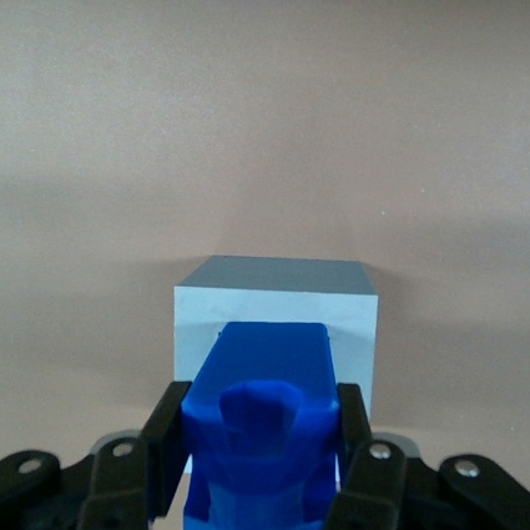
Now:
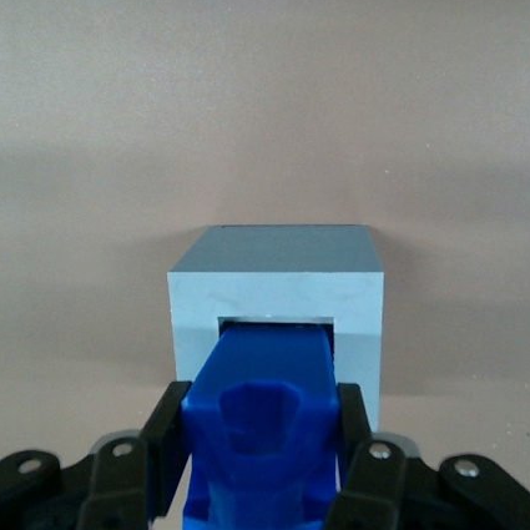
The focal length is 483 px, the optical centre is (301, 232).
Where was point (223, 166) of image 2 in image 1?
[228, 200]
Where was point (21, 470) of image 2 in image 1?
on the gripper
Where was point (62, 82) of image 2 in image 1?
[80, 113]
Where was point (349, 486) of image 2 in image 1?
on the gripper
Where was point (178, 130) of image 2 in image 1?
[187, 163]
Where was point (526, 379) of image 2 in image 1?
[511, 421]
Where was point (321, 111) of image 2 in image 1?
[323, 153]
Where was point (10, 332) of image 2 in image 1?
[6, 351]
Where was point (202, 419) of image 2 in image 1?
moved
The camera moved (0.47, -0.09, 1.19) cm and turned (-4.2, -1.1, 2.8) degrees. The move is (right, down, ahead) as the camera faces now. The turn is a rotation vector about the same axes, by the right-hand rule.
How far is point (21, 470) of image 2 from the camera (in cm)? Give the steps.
Same point in image 1: it moves with the camera, so can't triangulate
Estimated depth ≈ 9.7 cm
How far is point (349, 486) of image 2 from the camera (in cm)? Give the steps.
Same point in image 1: it moves with the camera, so can't triangulate
Estimated depth ≈ 9.1 cm
